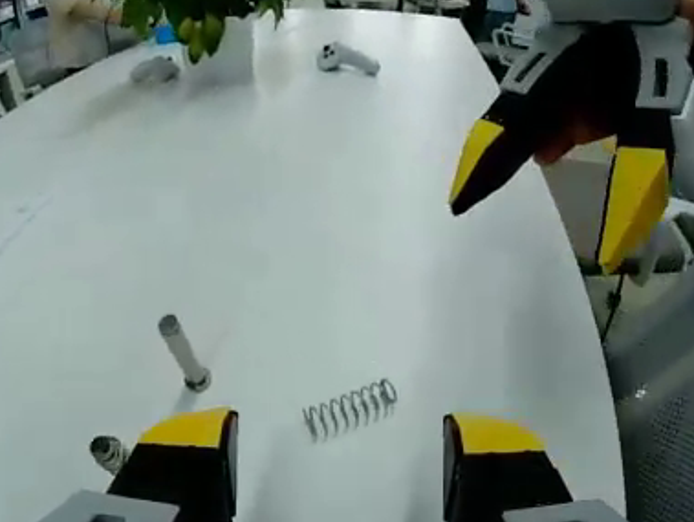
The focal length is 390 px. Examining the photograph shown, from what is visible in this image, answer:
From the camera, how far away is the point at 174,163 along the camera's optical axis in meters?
0.42

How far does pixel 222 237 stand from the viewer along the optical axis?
319 mm

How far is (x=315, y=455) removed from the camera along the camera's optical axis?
0.622 feet

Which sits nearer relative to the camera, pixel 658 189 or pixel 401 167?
pixel 658 189

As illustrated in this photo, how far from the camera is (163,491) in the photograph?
0.07 meters

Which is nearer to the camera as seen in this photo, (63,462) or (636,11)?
(636,11)

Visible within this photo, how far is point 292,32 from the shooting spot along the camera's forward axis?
1036mm

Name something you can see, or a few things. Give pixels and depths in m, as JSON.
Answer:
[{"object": "pin", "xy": [184, 354], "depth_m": 0.194}, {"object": "spring", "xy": [348, 409], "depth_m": 0.210}]

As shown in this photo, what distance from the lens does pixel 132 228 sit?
0.33 meters

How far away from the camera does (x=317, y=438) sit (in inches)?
7.75

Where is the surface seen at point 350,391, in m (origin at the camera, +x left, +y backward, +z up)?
(-0.002, -0.220, -0.077)

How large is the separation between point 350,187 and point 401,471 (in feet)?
0.88

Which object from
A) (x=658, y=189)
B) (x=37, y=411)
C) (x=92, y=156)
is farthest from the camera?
(x=92, y=156)

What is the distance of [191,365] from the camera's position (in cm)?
20.3

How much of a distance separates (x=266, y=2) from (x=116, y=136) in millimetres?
356

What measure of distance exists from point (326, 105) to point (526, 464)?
55.2 centimetres

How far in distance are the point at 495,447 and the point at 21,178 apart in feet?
2.07

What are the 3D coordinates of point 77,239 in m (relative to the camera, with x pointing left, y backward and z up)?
(0.265, -0.314, 0.017)
